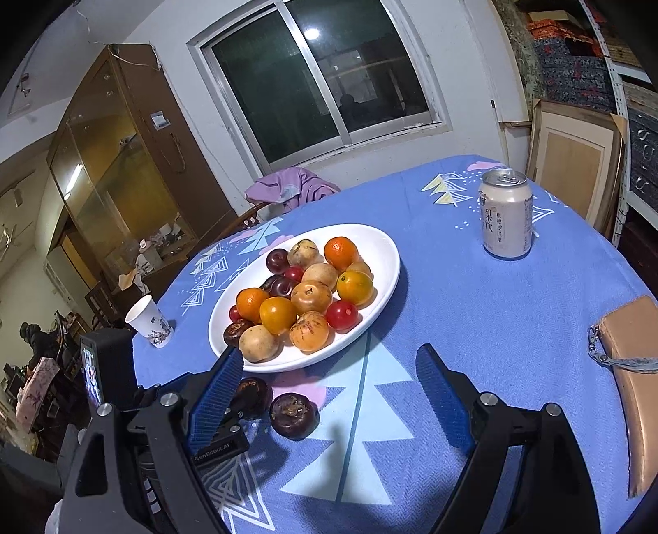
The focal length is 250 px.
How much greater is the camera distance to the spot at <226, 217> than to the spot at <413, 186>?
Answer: Something like 94.4 centimetres.
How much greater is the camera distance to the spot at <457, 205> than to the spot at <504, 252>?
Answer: Something like 12.9 centimetres.
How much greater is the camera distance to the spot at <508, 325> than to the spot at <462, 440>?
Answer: Something like 12.1 centimetres.
